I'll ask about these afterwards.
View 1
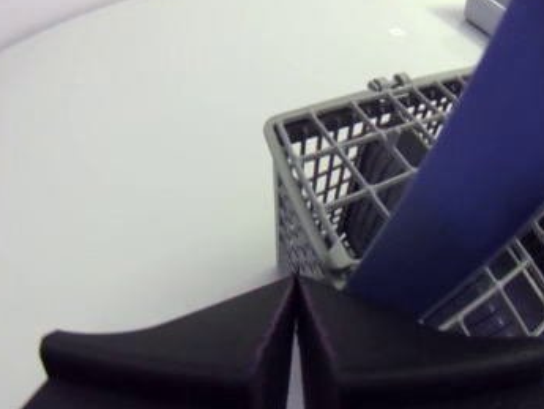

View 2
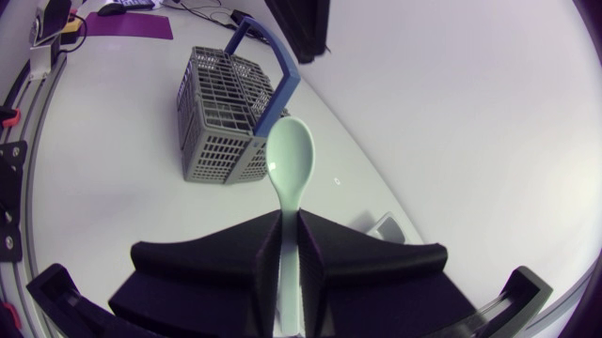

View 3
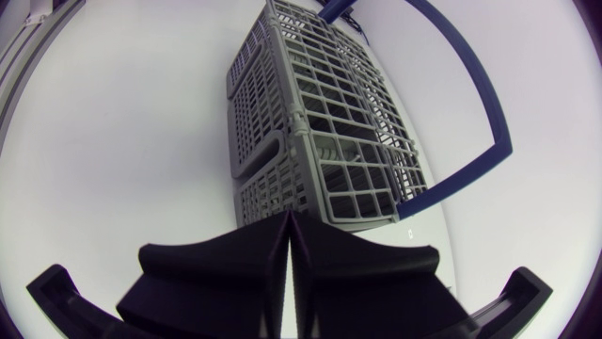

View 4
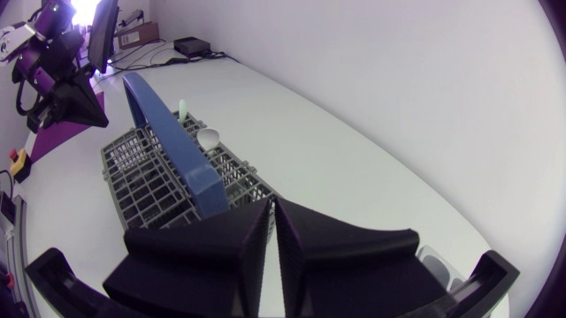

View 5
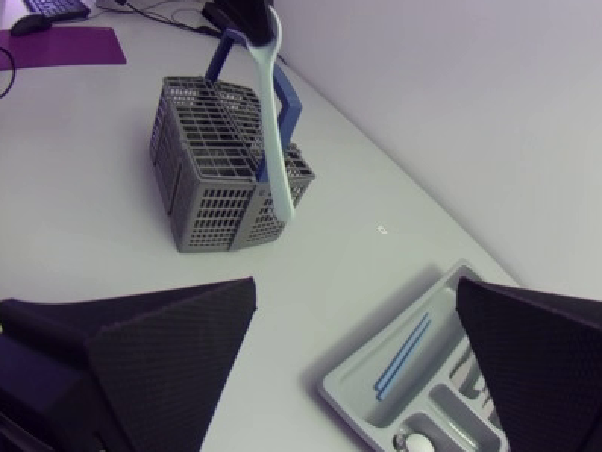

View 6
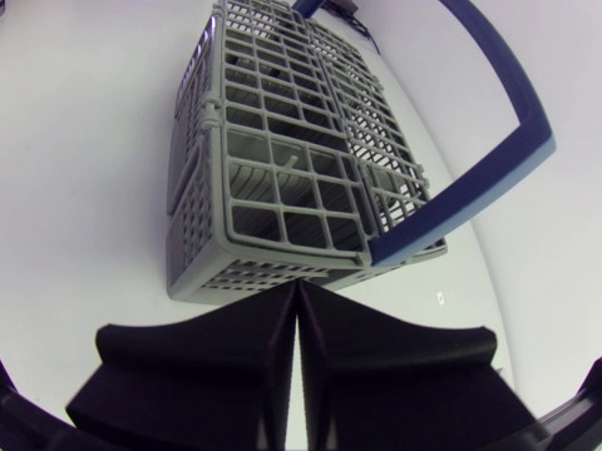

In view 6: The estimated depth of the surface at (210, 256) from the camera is 4.2 in.
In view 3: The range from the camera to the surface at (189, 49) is 9.4 in.
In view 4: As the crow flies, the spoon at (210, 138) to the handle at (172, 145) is 5.2 in.
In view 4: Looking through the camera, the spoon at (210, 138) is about 9.0 in away.
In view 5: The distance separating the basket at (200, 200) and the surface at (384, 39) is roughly 28.1 in.
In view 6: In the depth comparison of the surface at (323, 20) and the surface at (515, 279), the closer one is the surface at (515, 279).
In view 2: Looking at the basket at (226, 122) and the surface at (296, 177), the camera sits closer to the surface at (296, 177).
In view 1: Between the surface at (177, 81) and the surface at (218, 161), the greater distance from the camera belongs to the surface at (177, 81).
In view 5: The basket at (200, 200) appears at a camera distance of 13.5 in.
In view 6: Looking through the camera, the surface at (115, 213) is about 6.7 in away.
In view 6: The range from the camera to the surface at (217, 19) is 5.5 in.
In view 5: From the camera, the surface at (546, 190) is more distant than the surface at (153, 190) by 6.2 in.
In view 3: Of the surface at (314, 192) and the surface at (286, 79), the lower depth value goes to the surface at (314, 192).
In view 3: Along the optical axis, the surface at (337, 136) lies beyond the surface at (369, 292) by 3.7 in.
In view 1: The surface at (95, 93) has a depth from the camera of 12.5 in.
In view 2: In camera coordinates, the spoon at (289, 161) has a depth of 4.4 in.
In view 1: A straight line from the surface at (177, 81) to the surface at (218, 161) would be 4.5 in long.
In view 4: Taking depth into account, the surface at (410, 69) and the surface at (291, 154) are 12.9 in apart.
